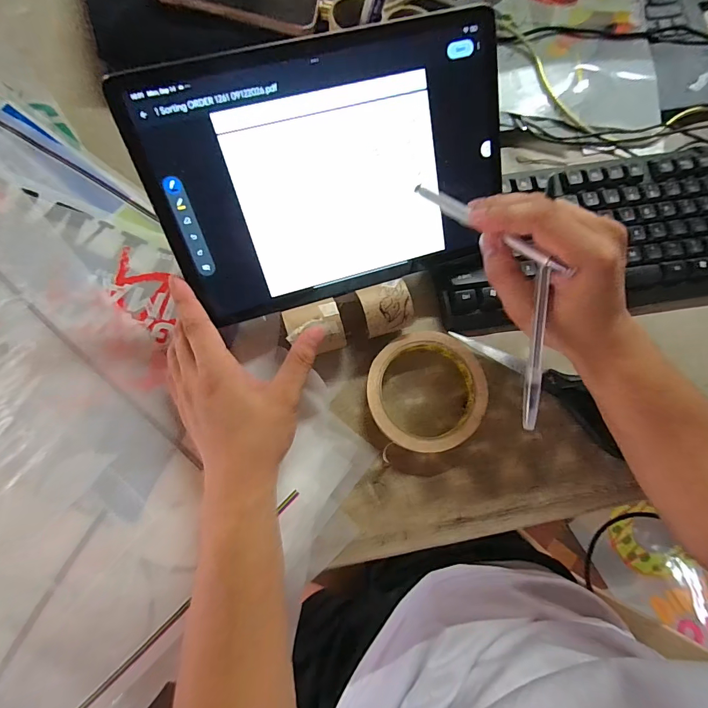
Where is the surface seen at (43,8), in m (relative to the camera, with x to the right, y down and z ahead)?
(-0.331, -0.370, 0.414)

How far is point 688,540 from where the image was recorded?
27.4 centimetres

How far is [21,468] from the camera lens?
30.7 cm

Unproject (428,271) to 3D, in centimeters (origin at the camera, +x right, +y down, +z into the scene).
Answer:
(6.9, -7.6, 34.7)

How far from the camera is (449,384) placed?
0.329m

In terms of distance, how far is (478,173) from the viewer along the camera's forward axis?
0.946 feet

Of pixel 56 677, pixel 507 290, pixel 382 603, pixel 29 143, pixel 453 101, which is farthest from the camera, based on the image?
pixel 382 603

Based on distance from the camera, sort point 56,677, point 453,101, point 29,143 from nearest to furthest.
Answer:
point 453,101 < point 56,677 < point 29,143

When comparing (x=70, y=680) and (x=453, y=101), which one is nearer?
(x=453, y=101)

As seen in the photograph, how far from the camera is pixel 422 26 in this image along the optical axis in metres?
0.241

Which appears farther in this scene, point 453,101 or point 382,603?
point 382,603

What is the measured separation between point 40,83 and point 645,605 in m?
1.475

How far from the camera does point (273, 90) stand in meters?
0.239

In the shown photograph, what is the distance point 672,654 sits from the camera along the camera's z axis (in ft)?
1.406

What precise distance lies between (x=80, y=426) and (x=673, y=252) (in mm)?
519

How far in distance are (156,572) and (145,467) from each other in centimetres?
7.5

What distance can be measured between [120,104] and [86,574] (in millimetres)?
317

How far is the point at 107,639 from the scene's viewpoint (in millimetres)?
292

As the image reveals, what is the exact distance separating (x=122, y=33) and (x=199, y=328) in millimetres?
309

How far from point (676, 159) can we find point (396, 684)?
1.839ft

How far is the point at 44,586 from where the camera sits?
0.289 meters

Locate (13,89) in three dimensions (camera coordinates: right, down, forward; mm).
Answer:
(-337, -264, 388)

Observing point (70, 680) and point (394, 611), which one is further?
point (394, 611)
